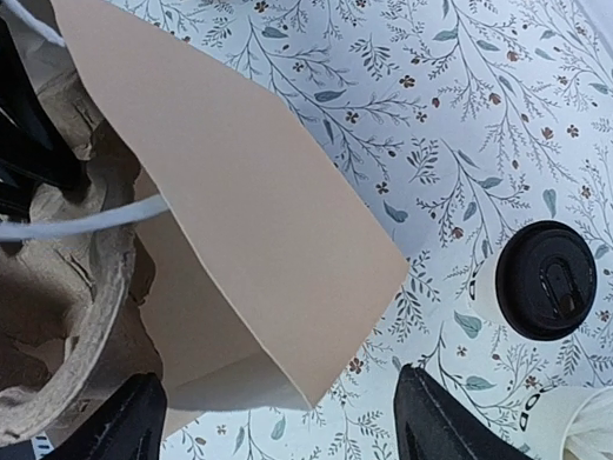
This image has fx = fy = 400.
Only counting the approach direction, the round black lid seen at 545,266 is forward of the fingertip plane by 12.3 centimetres.
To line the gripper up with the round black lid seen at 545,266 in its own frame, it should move 19.0 centimetres to the right and 6.1 centimetres down.
